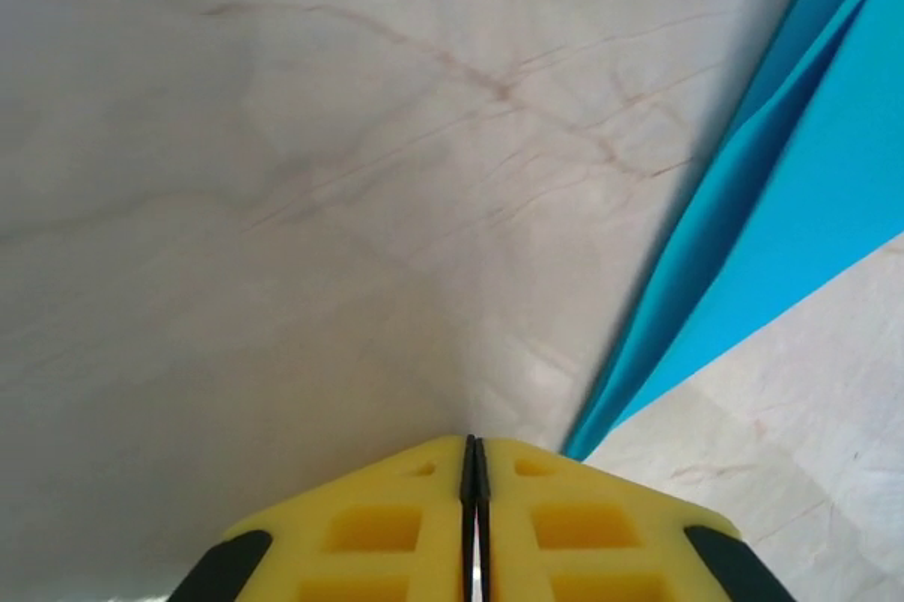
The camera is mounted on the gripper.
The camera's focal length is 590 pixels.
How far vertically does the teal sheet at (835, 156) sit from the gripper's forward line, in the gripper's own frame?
up: 3.7 centimeters
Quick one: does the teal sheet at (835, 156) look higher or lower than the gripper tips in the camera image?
higher
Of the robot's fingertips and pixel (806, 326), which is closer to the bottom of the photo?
the robot's fingertips
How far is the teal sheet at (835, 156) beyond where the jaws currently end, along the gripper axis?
4.6 centimeters
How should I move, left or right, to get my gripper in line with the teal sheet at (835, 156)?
right
